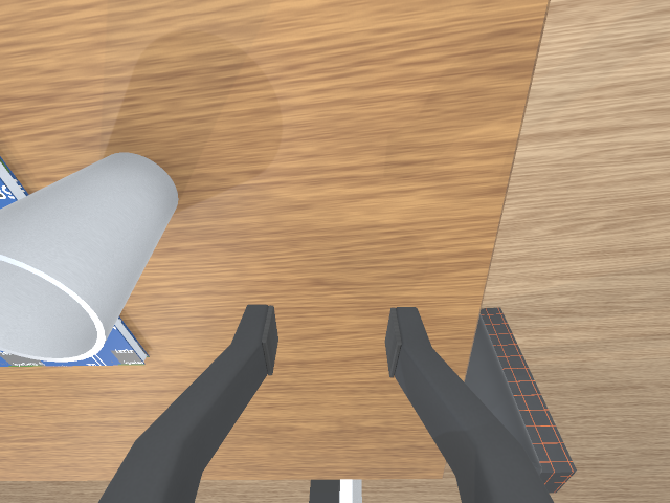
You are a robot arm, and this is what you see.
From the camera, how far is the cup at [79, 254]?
Roughly 130 millimeters.
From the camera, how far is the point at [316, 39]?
Roughly 157 millimeters.
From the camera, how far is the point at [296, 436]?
Roughly 442 millimeters.
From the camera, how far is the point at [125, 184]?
Roughly 170 millimeters.
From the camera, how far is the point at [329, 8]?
Roughly 149 millimeters.
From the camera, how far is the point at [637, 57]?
Roughly 823 millimeters.
